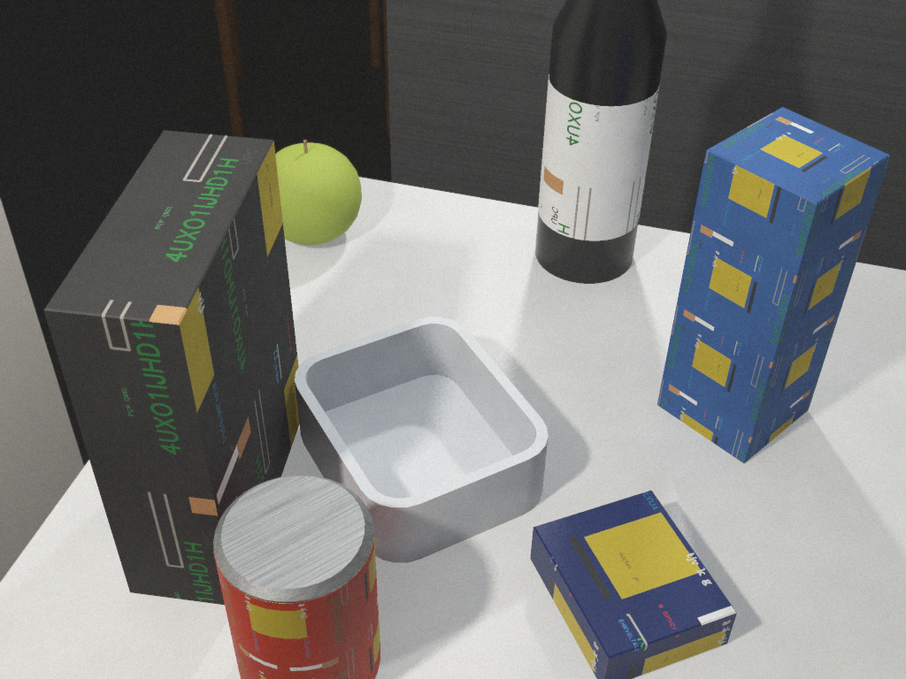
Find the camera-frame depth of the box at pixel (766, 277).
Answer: 60.2 centimeters
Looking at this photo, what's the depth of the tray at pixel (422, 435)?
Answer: 69.7 centimeters
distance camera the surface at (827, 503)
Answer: 66.3 centimeters
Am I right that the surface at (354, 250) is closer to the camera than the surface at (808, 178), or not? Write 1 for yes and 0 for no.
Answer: 0
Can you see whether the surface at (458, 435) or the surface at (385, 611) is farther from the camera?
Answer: The surface at (458, 435)
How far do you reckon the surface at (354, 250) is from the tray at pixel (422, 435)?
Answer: 20.8 centimeters
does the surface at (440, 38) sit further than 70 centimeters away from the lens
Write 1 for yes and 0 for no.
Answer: 1
